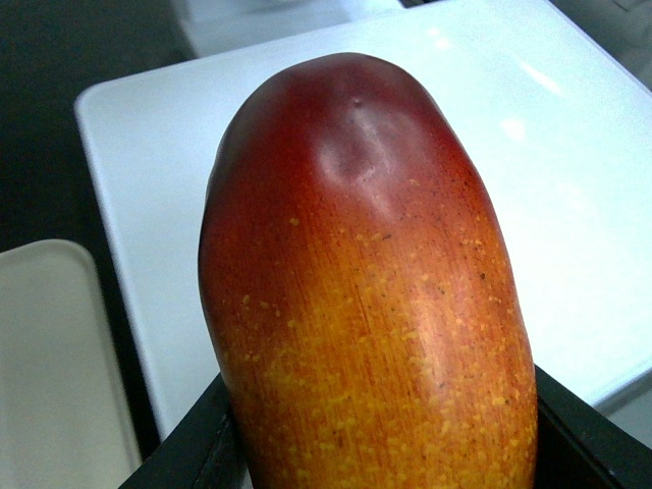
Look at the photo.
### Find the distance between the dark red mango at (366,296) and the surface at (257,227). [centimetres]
2

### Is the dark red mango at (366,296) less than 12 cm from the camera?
Yes

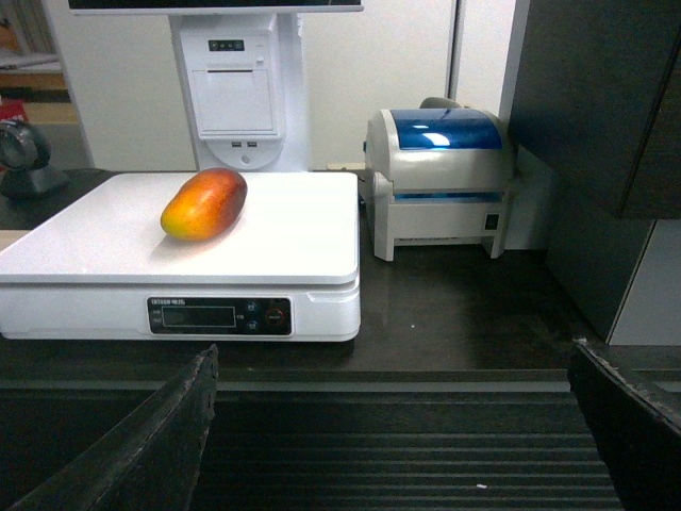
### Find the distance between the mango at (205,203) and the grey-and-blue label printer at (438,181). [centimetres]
27

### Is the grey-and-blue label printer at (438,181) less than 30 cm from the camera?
No

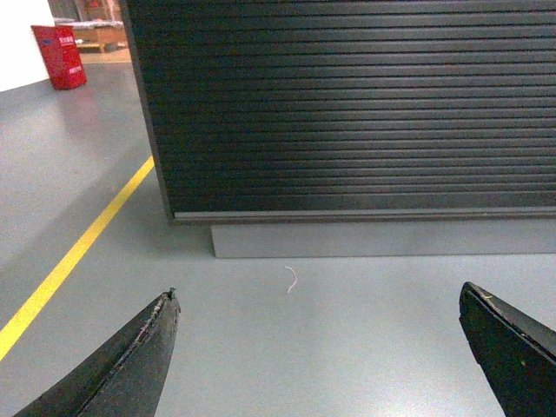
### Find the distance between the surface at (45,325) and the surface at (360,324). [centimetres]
72

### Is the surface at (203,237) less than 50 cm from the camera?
No

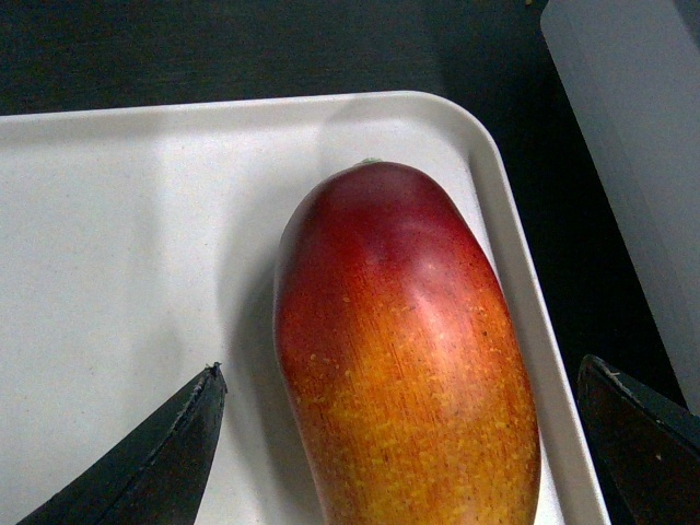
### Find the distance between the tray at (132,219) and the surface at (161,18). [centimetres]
10

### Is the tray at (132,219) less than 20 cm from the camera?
Yes

